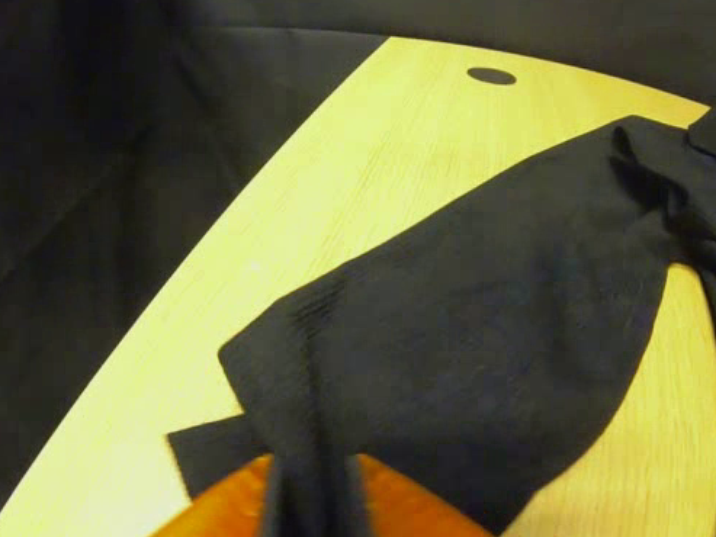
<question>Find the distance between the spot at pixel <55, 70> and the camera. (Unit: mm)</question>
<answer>Roughly 417mm.</answer>
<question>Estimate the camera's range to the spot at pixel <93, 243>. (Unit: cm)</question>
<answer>Looks like 55cm.</answer>
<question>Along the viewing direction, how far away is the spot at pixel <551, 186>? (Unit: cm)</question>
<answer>It's 25cm away.</answer>
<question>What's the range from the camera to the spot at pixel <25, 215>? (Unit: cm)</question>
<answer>Roughly 43cm.</answer>
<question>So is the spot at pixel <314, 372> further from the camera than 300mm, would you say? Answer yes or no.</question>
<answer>No</answer>
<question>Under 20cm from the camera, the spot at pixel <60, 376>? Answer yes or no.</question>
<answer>No</answer>
